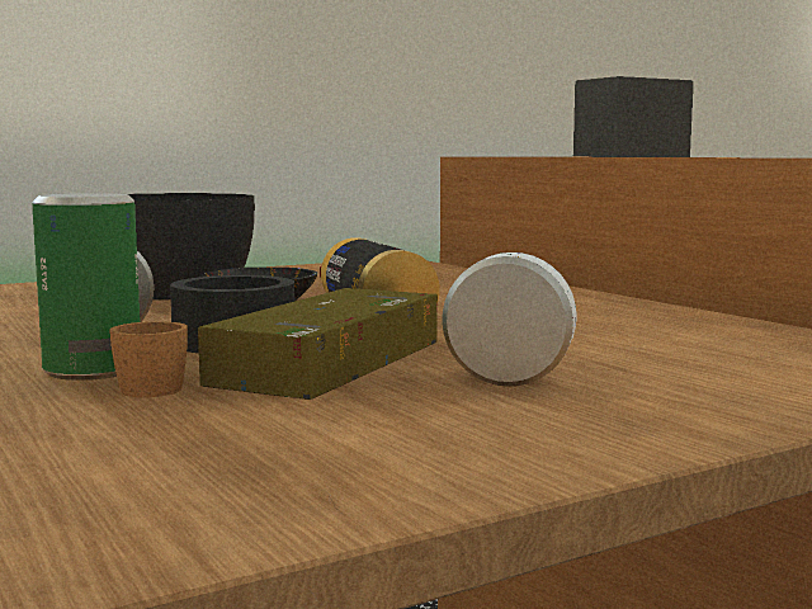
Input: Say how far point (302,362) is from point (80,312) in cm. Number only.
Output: 16
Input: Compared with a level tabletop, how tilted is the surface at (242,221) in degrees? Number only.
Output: 85
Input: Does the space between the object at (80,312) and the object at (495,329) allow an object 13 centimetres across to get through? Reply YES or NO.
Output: YES
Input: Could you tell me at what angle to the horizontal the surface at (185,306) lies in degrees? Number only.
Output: 90
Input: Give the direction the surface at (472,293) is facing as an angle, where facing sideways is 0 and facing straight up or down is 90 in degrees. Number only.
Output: 0
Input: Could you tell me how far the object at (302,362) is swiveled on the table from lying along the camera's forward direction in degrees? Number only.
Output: 25
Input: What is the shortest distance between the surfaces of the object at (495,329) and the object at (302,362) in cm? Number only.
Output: 5
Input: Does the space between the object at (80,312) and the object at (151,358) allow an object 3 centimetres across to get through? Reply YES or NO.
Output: NO
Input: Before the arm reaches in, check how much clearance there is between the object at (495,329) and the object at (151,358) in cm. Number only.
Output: 16
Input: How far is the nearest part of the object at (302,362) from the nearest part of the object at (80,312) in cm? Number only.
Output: 6
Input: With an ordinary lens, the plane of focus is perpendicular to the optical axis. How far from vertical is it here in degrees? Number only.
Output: 9
